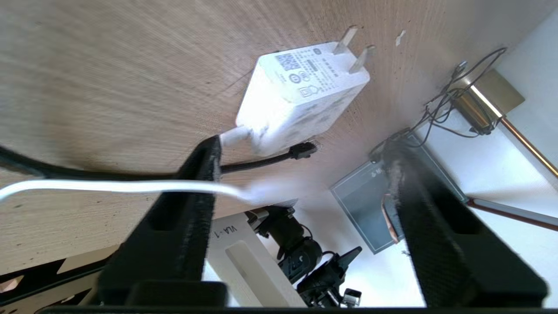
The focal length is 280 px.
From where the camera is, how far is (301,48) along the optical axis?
0.16 meters

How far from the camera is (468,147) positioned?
2.746 ft

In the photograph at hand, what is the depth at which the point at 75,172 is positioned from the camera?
13.1cm

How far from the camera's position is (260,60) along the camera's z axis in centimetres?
14.1

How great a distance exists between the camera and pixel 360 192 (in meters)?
0.94

